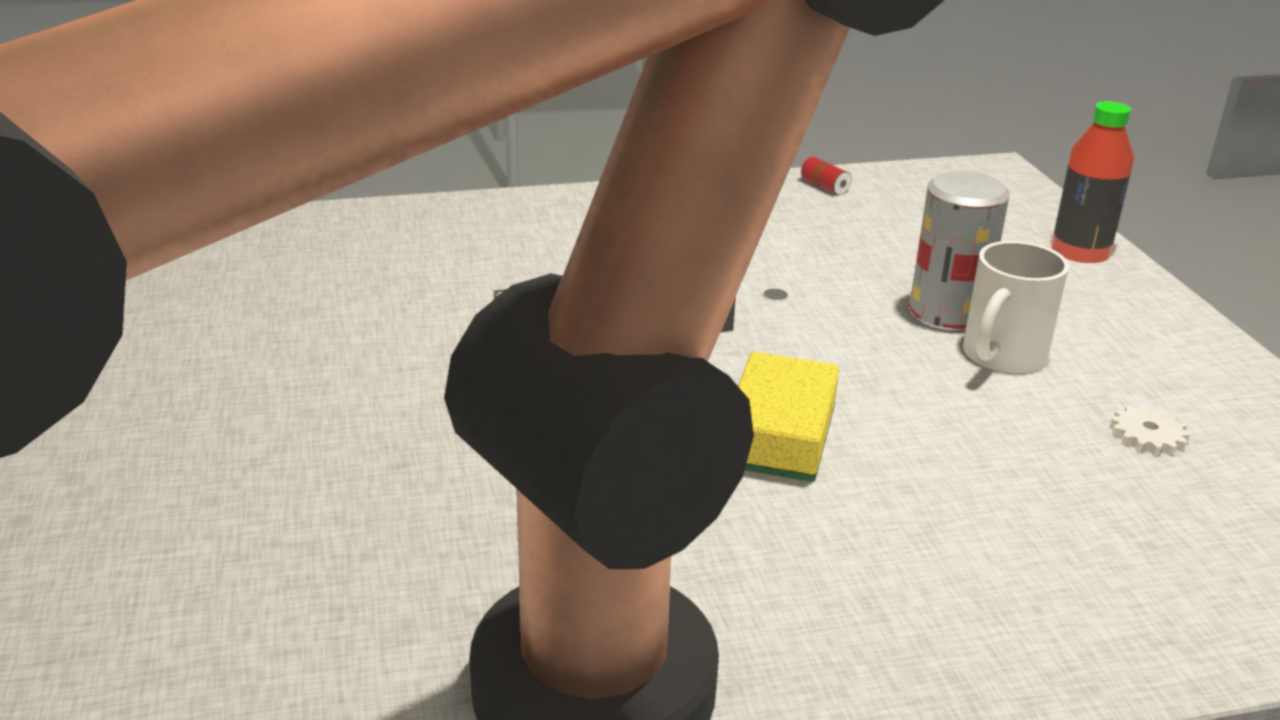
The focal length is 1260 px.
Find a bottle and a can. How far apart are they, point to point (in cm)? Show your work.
Bottle: at (1095, 187), depth ~ 114.7 cm
Can: at (954, 245), depth ~ 102.4 cm
Offset across the image ~ 17.2 cm
Depth offset = 114.7 - 102.4 = 12.3 cm
Straight-line distance = sqrt(offset across the image**2 + depth offset**2) = sqrt(17.2**2 + 12.3**2) = 21.1 cm
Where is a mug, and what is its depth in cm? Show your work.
Pixel: (1015, 306)
Opposite edges: (1002, 371), (1027, 243)
Size in the image = sqrt((1027 - 1002)**2 + (371 - 243)**2) = 130 px
Real size ~ 10.9 cm
Distance from the camera = focal length * real size / size in the image = 1260 * 10.9 / 130 = 105.6 cm
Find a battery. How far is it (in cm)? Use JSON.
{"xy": [826, 175], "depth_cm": 130.1}
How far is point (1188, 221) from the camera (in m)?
2.90
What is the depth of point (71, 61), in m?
0.37
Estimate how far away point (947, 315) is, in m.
1.06
